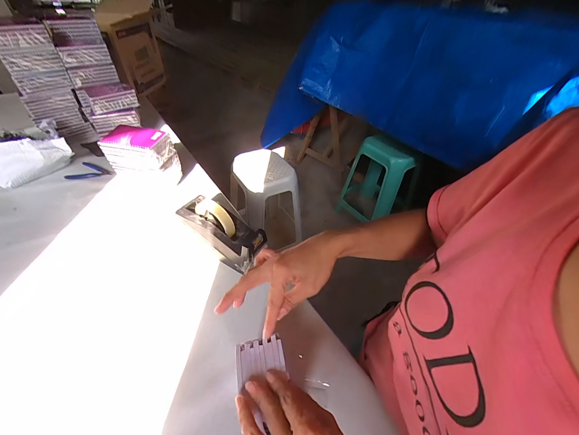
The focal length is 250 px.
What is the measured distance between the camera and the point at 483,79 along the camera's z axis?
101.6cm

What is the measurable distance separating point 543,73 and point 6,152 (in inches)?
64.02

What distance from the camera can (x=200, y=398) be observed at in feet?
1.217

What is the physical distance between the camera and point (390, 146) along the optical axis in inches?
57.14

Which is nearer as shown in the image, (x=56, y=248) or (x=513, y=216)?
(x=513, y=216)

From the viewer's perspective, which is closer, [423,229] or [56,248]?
[423,229]

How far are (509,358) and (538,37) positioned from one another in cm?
136.1

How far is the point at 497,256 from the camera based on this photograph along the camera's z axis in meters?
0.203

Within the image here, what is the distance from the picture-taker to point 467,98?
1.065 metres

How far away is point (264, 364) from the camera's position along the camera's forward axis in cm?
30.0

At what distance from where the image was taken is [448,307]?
228 millimetres

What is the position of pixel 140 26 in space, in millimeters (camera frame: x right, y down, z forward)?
(-598, -767, 1024)

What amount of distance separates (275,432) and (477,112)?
1357 mm

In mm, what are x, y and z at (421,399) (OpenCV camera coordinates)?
(129, 177, 248)

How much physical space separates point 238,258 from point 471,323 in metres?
0.389

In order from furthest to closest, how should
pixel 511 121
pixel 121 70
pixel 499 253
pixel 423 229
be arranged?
1. pixel 121 70
2. pixel 511 121
3. pixel 423 229
4. pixel 499 253

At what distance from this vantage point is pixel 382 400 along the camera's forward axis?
14.78 inches

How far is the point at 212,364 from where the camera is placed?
1.335 feet

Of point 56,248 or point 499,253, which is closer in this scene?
point 499,253

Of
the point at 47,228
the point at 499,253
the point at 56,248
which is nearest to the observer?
the point at 499,253

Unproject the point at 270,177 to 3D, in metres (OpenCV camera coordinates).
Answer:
(-0.087, -0.186, 1.181)

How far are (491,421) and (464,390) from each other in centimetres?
2.4

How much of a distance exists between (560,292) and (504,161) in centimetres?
11.7
